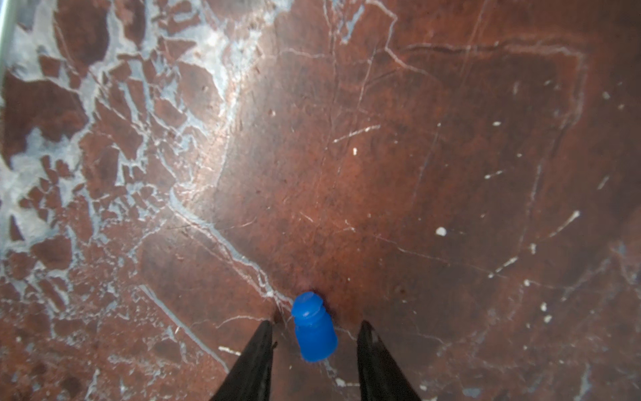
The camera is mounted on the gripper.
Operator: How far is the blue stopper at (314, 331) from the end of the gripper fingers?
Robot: 0.8 cm
